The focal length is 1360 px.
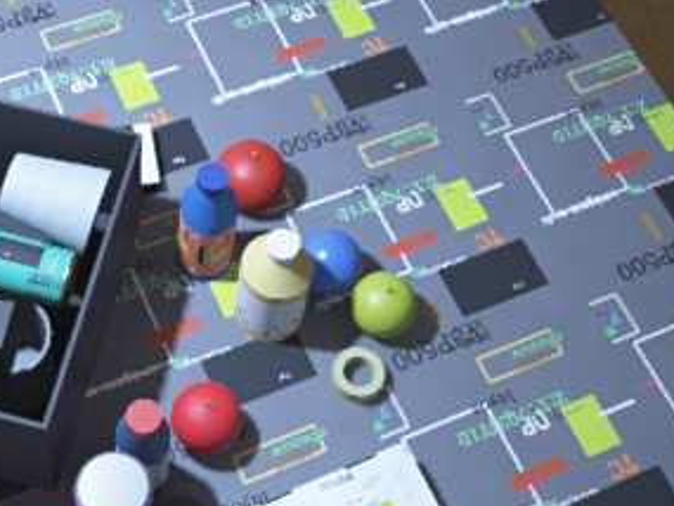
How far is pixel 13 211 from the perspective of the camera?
1218 millimetres

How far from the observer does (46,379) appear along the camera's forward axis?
126.5 cm

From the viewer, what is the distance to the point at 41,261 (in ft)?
3.973

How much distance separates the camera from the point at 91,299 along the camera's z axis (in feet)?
3.894

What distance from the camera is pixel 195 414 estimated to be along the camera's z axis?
1.255m

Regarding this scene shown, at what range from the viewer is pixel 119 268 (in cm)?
132.9

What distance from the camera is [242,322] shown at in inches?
53.35
